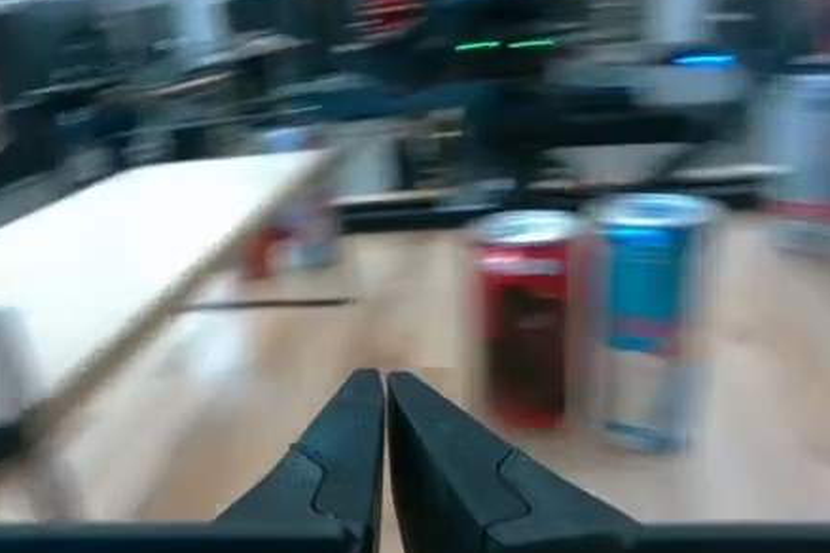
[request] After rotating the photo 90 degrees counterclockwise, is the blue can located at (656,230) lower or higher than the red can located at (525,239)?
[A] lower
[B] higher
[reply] B
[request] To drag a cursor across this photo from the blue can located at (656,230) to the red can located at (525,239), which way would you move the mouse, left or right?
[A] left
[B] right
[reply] A
